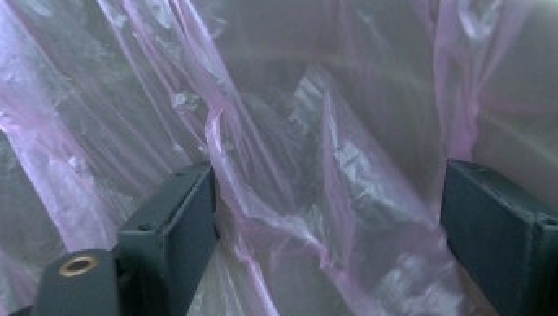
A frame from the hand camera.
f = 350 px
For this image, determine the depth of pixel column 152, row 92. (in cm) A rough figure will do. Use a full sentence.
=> The distance from the camera to pixel column 152, row 92 is 12cm.
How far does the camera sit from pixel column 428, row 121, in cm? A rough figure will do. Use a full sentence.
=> The distance from the camera to pixel column 428, row 121 is 11cm.
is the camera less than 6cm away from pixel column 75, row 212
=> no
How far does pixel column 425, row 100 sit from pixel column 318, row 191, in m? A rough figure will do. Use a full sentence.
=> The Euclidean distance from pixel column 318, row 191 to pixel column 425, row 100 measures 0.04m.
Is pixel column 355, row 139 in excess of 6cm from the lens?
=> yes
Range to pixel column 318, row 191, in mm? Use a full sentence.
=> The depth of pixel column 318, row 191 is 120mm.
